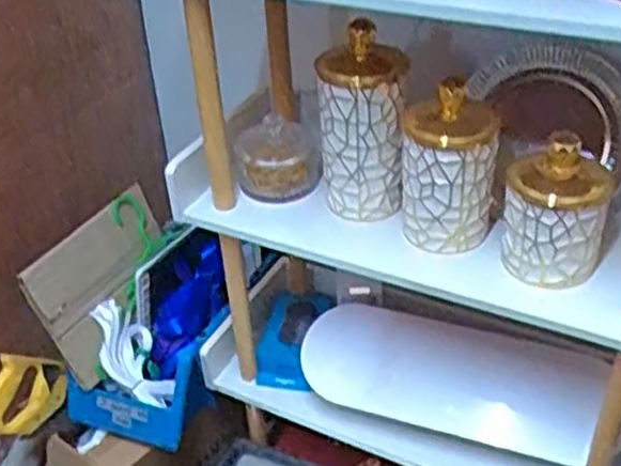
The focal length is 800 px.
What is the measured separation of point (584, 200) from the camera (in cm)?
81.9

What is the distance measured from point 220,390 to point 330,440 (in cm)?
18.5

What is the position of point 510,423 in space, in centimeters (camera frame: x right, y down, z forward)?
(30.3, 28.9, 120.7)

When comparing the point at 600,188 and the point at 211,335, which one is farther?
the point at 211,335

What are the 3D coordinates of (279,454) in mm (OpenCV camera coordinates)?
(-48, 347, 1247)

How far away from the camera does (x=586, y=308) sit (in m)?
0.851

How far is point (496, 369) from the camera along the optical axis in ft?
3.869

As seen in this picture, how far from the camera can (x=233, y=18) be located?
105.9 centimetres

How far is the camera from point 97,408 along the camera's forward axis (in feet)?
4.007

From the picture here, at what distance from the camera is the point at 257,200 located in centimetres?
105.2

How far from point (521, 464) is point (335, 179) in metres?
0.468

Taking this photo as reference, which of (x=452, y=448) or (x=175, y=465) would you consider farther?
(x=175, y=465)

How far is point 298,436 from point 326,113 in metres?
0.561

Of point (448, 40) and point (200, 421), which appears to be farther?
point (200, 421)

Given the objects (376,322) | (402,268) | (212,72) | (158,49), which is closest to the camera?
(402,268)

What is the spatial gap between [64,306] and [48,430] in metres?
0.198

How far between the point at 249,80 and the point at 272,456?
1.906 ft

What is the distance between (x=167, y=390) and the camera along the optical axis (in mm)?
1220

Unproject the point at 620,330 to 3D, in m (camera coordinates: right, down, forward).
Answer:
(0.323, 0.102, 0.831)

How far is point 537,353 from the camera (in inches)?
45.45

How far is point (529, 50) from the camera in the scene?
1.011 m

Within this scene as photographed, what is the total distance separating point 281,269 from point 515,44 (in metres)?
0.527

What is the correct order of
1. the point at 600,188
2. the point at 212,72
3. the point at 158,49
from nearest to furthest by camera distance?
the point at 600,188 → the point at 212,72 → the point at 158,49
